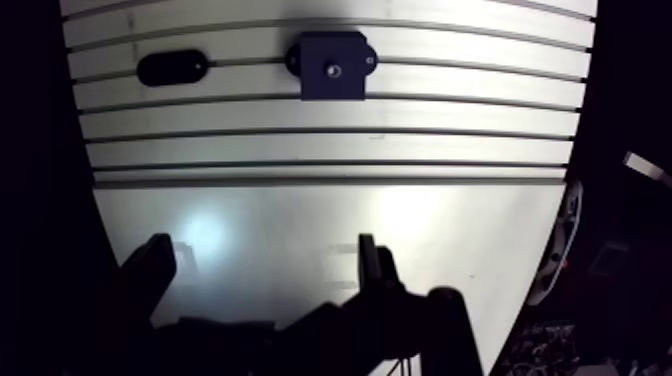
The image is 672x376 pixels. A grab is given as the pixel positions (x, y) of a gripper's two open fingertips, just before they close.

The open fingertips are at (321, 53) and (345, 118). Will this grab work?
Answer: No

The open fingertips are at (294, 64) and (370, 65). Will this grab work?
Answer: Yes

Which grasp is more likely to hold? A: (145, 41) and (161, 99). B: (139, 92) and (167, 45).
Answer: A

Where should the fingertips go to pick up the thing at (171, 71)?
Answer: [[163, 88], [165, 48]]

